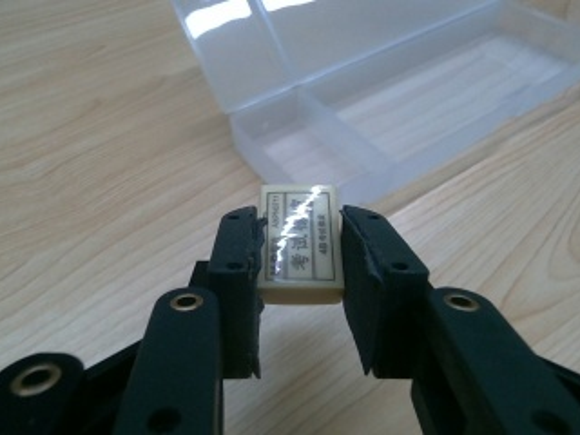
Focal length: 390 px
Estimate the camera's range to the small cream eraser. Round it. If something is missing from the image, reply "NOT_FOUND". 10 centimetres
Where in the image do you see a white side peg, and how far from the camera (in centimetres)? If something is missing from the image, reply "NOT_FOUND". NOT_FOUND
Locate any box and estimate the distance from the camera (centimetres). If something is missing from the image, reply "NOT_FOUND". <385, 100>, 23 centimetres
